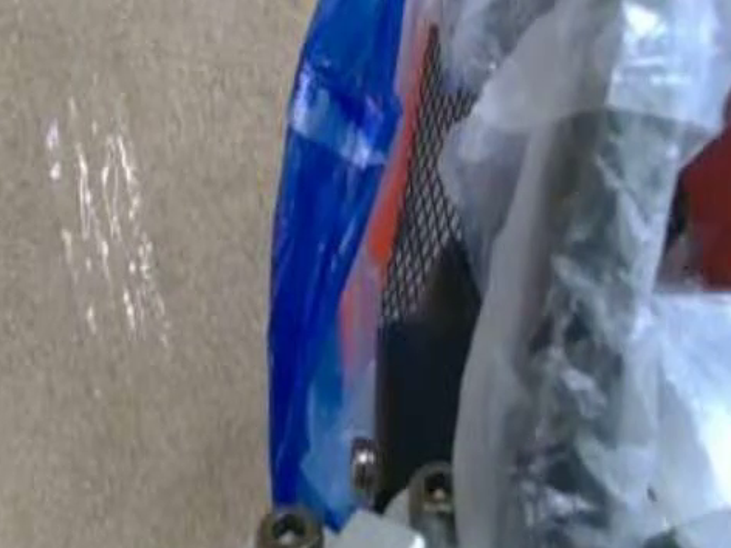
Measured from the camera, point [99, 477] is 0.375 m away.
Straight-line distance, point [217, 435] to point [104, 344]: 0.066 m.
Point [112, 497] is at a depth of 0.376 m.
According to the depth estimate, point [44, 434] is 0.369 m from the camera.
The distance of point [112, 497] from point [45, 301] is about 0.079 m.
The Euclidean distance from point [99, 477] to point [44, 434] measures 0.030 m.
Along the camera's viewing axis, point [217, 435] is 0.396 m out.
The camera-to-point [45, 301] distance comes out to 0.376 m.
